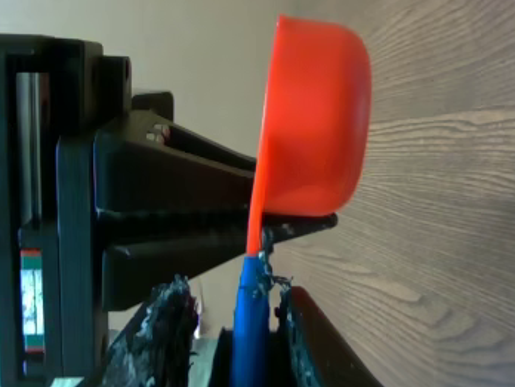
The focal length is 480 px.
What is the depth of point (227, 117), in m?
0.82
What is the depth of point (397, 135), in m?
0.50
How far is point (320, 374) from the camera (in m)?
0.06
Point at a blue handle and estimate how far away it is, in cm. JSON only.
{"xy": [246, 349], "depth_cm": 7.8}
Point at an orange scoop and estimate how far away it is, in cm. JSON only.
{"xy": [318, 98], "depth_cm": 12.1}
